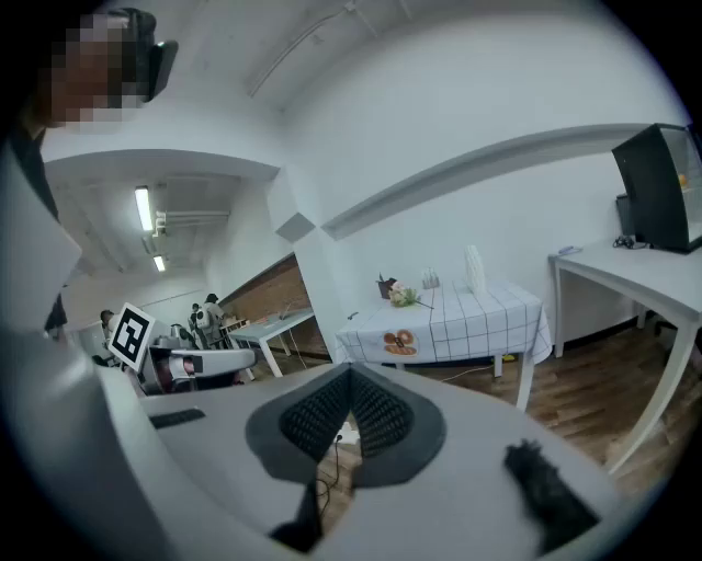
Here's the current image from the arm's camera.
Question: What's the distance from my viewpoint to the point at (x=362, y=415)? [centimeters]
Answer: 8.7 centimetres

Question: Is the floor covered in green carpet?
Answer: No, it isn't.

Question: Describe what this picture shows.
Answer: A fisheye view over a gripper's dark fingers shows a white-walled room with several tables, one draped in a checked cloth with flowers on it, and people in the background.

Question: Need the farther of the bench near (x=472, y=319) and the point at (x=223, y=151) from the camera.
Answer: The point at (x=223, y=151)

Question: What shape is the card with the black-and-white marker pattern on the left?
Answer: The marker card is square.

